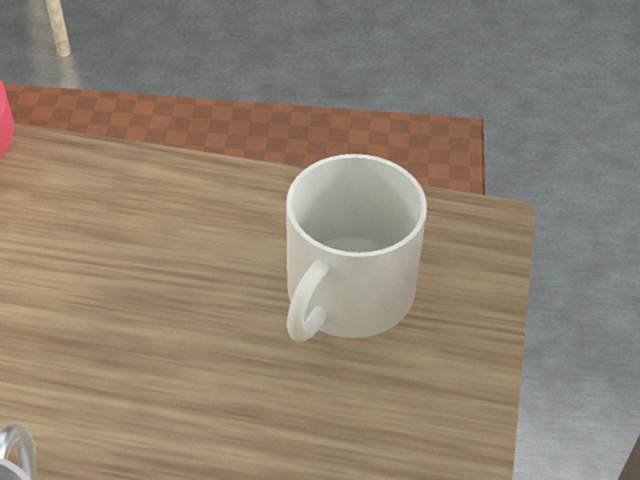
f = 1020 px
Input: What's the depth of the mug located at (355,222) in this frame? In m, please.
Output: 0.69
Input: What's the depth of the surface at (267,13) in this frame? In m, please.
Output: 2.35
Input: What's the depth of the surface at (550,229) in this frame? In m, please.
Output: 1.92
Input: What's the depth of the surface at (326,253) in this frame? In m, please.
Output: 0.60
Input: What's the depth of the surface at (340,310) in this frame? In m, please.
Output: 0.63
